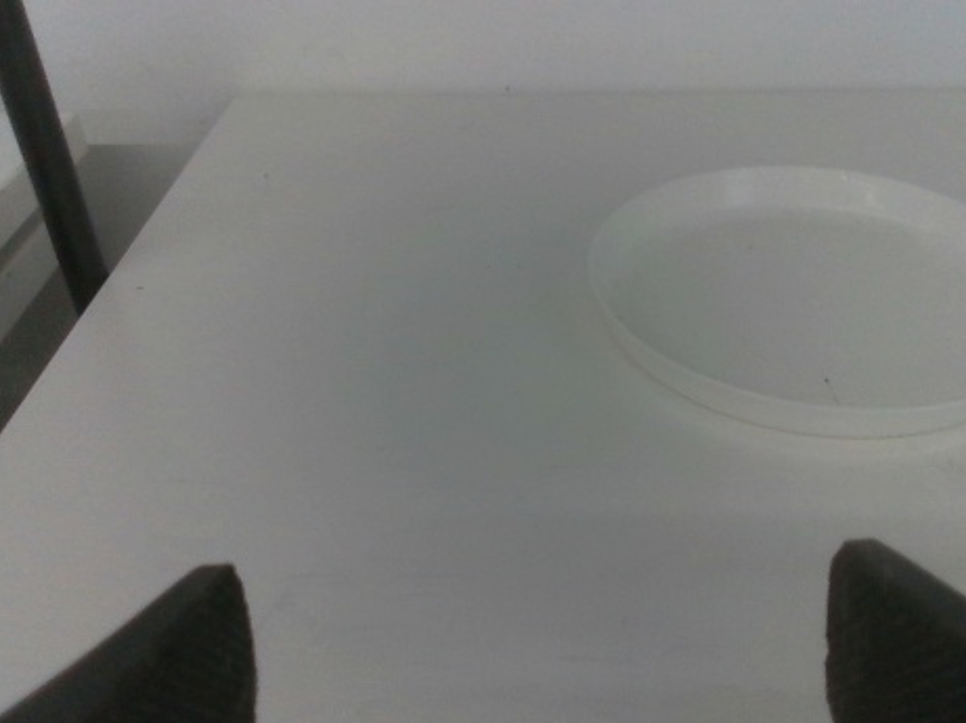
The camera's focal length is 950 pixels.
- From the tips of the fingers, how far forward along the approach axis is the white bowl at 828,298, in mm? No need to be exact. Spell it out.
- two hundred eighty-three millimetres
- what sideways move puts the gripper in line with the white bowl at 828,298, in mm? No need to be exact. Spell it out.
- one hundred twenty-seven millimetres right
